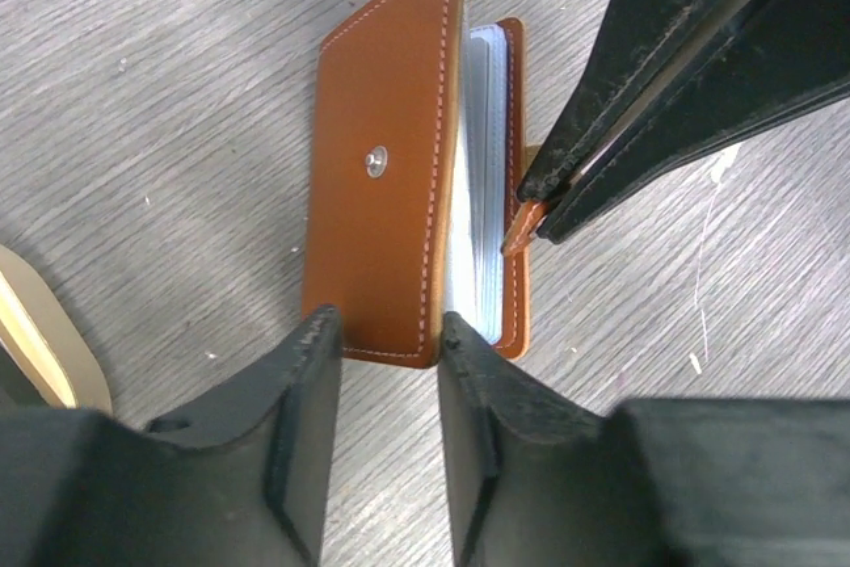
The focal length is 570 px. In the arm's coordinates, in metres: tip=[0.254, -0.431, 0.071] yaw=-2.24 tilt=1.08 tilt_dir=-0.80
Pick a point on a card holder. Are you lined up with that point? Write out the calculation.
Card holder: at (390, 54)
Where the gripper would land if lowered straight down: (386, 323)
Error right in the image: about 0.000 m
Error up in the image: about 0.073 m
Image right, in the arm's axes = (cos(yaw), sin(yaw)) = (cos(-2.24), sin(-2.24)) = (-0.620, -0.784)
Image up, in the arm's axes = (-sin(yaw), cos(yaw)) = (0.784, -0.620)
Move = error right * image right + error up * image up = 0.000 * (-0.620, -0.784) + 0.073 * (0.784, -0.620) = (0.057, -0.045) m
Target = tip + move = (0.254, -0.431) + (0.057, -0.045) = (0.311, -0.476) m
Distance to move = sqrt(0.057^2 + (-0.045)^2) = 0.073 m
Lined up (within 0.02 m)? 0.073 >= 0.02, so no
